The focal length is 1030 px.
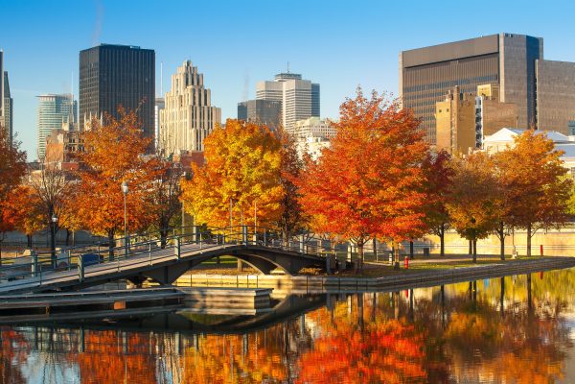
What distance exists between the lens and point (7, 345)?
39406 millimetres

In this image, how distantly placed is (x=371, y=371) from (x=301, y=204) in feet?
131

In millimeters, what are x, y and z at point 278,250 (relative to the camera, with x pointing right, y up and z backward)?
(-565, -3596, -63938)

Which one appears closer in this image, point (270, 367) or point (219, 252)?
point (270, 367)

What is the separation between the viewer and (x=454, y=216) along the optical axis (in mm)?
78688

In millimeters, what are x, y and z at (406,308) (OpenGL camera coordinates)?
(6075, -5929, -52500)

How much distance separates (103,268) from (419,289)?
807 inches

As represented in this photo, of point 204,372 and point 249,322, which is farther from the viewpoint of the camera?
point 249,322

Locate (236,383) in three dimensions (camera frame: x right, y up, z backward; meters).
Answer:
(-1.60, -5.97, -32.22)

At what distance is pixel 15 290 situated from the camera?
161ft

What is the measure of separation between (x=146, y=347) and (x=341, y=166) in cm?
2844

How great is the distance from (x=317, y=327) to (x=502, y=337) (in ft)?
27.0

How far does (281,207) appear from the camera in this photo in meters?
72.6

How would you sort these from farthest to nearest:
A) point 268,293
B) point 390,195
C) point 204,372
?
1. point 390,195
2. point 268,293
3. point 204,372

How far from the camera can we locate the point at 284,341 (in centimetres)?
4138

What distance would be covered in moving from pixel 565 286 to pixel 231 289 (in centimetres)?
2443

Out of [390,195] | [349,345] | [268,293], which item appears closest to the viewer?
[349,345]

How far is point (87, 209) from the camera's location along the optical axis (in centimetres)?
6894

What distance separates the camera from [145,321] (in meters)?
47.5

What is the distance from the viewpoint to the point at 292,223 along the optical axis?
78625mm

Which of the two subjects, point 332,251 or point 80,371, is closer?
point 80,371

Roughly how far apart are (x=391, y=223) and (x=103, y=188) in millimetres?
19485

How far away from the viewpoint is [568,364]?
35281 millimetres
